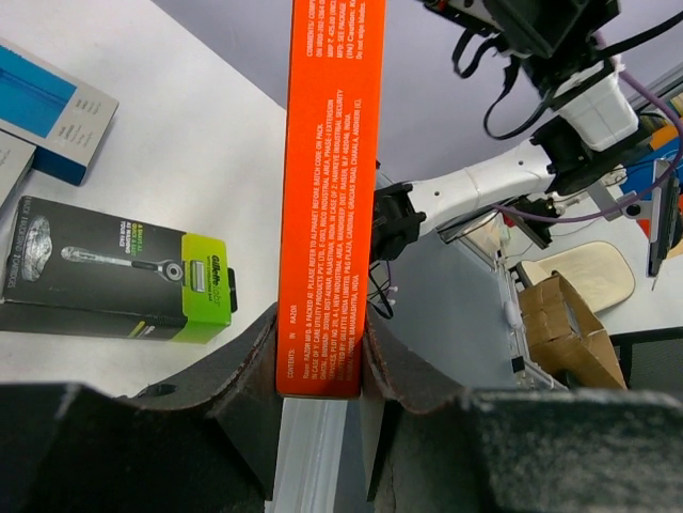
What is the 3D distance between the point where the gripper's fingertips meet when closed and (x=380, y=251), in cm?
43.2

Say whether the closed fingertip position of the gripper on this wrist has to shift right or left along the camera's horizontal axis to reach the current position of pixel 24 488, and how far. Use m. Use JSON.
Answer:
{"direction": "left", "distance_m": 0.017}

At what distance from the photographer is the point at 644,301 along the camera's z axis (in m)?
2.263

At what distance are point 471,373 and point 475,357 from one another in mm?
47

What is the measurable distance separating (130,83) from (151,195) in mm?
177

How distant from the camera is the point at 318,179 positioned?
0.369 ft

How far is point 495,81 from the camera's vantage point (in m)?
0.734

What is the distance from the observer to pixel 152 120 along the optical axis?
53.9 cm

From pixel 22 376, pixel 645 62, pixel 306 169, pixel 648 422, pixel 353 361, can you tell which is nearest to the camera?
pixel 648 422

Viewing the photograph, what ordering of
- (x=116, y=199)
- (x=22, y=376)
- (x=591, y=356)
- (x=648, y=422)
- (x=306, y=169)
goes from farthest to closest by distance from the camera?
(x=591, y=356)
(x=116, y=199)
(x=22, y=376)
(x=306, y=169)
(x=648, y=422)

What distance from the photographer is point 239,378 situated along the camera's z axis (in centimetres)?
8.2

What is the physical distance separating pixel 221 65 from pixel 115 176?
335 mm

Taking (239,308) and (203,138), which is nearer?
(239,308)

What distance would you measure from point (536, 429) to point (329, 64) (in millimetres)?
103

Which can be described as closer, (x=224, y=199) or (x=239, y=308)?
(x=239, y=308)

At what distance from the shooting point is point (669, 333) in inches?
57.49

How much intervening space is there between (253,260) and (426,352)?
332 mm

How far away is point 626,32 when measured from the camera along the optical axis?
0.648 metres

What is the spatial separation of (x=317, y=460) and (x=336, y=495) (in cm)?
4.2

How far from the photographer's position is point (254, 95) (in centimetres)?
71.9

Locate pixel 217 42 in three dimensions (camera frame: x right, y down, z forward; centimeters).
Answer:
(-22.3, -40.0, 76.1)

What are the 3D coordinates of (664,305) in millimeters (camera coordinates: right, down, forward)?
(1716, 231, 2188)

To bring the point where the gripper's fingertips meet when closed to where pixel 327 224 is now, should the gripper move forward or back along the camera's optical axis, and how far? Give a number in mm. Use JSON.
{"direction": "back", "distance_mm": 36}

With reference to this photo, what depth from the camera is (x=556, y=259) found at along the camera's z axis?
2483mm

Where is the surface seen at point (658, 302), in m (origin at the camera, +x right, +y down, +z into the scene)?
(1.706, 0.222, 2.212)

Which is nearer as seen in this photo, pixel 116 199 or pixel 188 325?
pixel 188 325

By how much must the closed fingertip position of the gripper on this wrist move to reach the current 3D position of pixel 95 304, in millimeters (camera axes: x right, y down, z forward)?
(-189, 17, 183)
